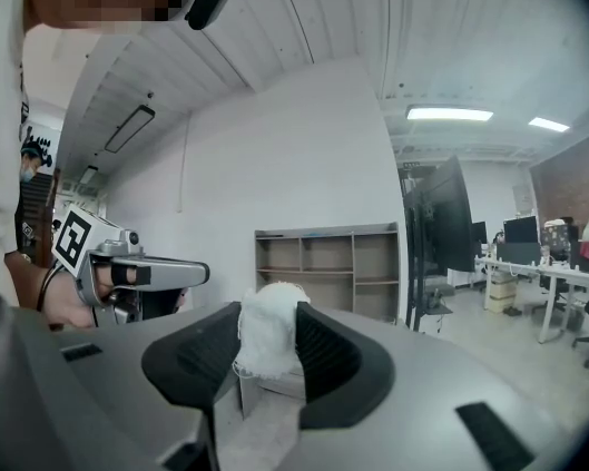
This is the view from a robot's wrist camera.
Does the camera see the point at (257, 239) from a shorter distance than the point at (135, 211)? Yep
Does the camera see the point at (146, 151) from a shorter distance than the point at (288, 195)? Nope
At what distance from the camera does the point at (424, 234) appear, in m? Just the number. 1.26
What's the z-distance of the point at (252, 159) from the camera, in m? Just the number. 1.27
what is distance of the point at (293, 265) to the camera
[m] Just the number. 1.17
